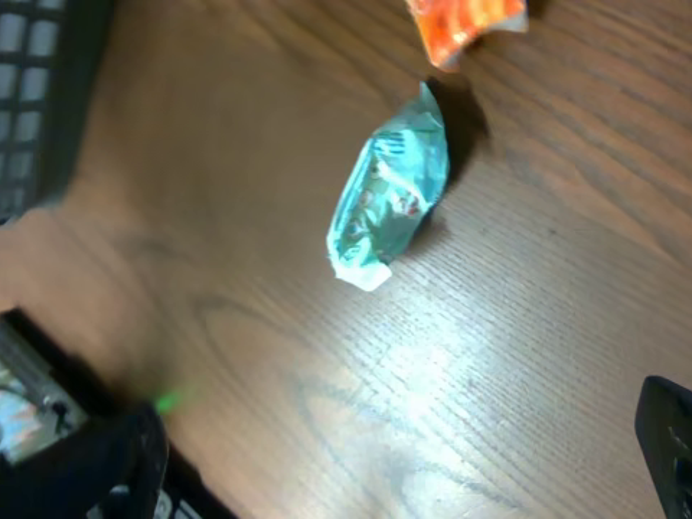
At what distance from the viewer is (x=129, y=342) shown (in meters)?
0.47

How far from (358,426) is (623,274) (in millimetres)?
209

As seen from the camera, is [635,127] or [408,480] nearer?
[635,127]

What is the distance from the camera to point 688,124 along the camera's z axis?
208 millimetres

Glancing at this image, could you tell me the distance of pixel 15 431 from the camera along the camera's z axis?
50.8cm

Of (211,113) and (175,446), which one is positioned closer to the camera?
(211,113)

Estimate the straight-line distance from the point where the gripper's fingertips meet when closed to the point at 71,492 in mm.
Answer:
53

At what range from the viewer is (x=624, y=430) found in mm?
249

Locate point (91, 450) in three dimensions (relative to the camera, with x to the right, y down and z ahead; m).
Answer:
(-0.041, 0.031, 0.079)

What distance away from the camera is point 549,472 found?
10.84 inches

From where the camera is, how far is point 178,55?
36.6 cm

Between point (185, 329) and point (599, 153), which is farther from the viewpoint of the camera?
point (185, 329)

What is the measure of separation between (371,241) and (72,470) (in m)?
0.20

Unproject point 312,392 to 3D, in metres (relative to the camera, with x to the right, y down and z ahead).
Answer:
(-0.025, 0.101, 0.360)

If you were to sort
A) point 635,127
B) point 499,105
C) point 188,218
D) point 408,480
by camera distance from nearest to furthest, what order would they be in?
point 635,127 < point 499,105 < point 408,480 < point 188,218

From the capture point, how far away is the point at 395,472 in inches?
13.17

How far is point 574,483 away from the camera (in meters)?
0.27

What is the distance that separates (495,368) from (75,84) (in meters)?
0.40

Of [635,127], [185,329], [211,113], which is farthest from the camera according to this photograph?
[185,329]

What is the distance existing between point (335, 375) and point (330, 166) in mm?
151

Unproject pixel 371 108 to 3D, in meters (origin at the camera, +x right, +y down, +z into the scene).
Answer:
(0.017, -0.095, 0.292)

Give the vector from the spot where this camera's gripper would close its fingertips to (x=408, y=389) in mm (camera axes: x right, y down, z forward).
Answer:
(35, 54, 221)

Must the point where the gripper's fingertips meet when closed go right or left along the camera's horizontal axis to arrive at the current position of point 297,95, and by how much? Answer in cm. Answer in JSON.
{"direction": "left", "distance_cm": 4.0}

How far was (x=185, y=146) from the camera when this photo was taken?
38.0 centimetres

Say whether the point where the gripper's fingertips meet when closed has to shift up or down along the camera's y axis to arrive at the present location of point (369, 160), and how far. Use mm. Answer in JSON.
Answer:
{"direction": "up", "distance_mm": 87}

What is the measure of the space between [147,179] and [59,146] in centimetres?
9.2

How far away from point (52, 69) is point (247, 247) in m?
0.20
